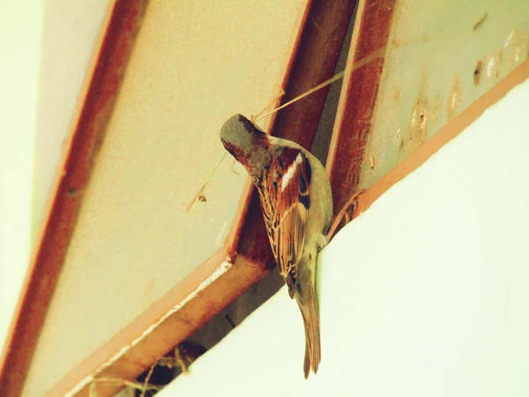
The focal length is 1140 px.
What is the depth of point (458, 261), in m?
0.423
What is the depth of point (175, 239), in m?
0.648
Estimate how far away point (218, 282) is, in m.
0.583
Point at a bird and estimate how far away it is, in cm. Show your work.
Location: (287, 213)
Edges: (242, 115), (316, 372)
Size in pixels = √((316 - 242)² + (372 - 115)²) = 267 px
Actual size ≈ 13.3 cm
Distance from the camera = focal length × actual size / size in pixels = 1140 × 13.3 / 267 = 56.8 cm
